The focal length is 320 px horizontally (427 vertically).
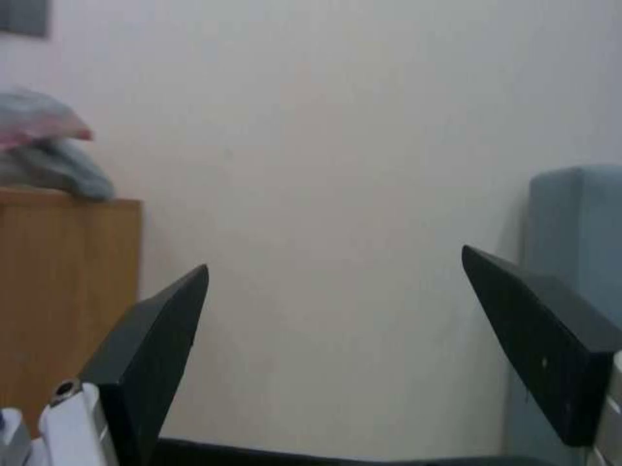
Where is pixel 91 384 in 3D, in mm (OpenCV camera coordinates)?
(-51, 26, 73)

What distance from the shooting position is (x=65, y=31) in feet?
2.176

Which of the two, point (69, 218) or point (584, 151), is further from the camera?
point (584, 151)

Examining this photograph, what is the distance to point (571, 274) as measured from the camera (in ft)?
1.785

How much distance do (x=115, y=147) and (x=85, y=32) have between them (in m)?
0.192

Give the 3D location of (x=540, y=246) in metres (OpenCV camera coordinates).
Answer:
(0.455, 0.018, 0.627)

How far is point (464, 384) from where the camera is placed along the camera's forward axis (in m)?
0.718

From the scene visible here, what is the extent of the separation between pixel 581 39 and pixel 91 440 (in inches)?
37.72

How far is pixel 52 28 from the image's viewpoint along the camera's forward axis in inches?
26.06

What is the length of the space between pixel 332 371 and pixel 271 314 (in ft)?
0.550

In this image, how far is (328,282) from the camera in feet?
2.298

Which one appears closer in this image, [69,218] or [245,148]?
[69,218]

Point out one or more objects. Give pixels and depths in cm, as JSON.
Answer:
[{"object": "garbage bag", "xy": [39, 135], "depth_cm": 42.9}]

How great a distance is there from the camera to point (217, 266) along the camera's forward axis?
0.692 metres

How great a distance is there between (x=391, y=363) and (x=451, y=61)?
0.516 meters

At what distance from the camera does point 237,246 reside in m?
0.692

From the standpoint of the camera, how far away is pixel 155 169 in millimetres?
681
